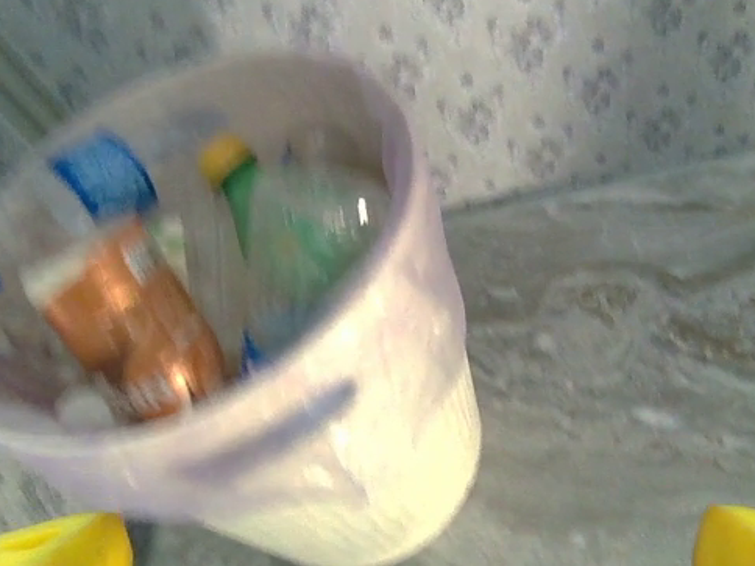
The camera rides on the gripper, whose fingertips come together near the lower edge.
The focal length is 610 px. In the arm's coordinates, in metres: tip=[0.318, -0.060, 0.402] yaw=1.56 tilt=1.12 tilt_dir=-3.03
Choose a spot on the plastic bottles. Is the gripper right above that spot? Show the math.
Plastic bottles: at (216, 259)
Spot straight below the gripper: below the image
Gap right in the image: about -0.139 m
Gap up in the image: about 0.200 m
Image right, in the arm's axes = (cos(yaw), sin(yaw)) = (cos(1.56), sin(1.56)) = (0.011, 1.000)
Image up, in the arm's axes = (-sin(yaw), cos(yaw)) = (-1.000, 0.011)
Move = gap right * image right + gap up * image up = -0.139 * (0.011, 1.000) + 0.200 * (-1.000, 0.011) = (-0.202, -0.137) m
Target = tip + move = (0.318, -0.060) + (-0.202, -0.137) = (0.116, -0.197) m
Distance to move = sqrt((-0.202)^2 + (-0.137)^2) = 0.244 m
Lined up (within 0.02 m)? 0.244 >= 0.02, so no
